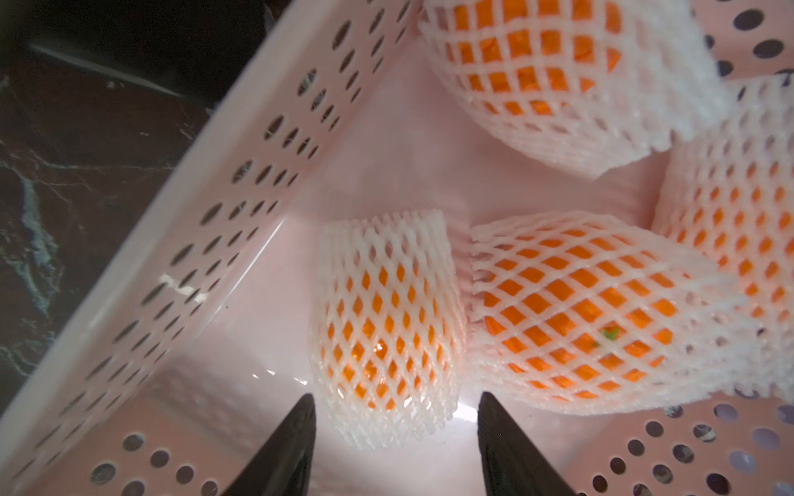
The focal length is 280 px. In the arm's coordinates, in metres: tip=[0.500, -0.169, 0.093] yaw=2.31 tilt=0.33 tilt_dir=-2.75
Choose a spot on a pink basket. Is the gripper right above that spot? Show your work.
Pink basket: pixel (240, 206)
Where the gripper would land: (392, 379)
Offset right in the image: about -0.050 m
Offset up in the image: about 0.064 m
Image right, in the arm's axes = (cos(yaw), sin(yaw)) = (cos(2.31), sin(2.31)) = (-0.674, 0.739)
Image up, in the arm's axes = (-sin(yaw), cos(yaw)) = (-0.739, -0.674)
Move = offset right * image right + offset up * image up = -0.050 * (-0.674, 0.739) + 0.064 * (-0.739, -0.674) = (-0.014, -0.080) m
New position = tip + move = (0.500, -0.169) + (-0.014, -0.080) = (0.486, -0.249) m
Distance to move = sqrt((-0.014)^2 + (-0.080)^2) = 0.081 m
Lined up (within 0.02 m)? 0.081 >= 0.02, so no
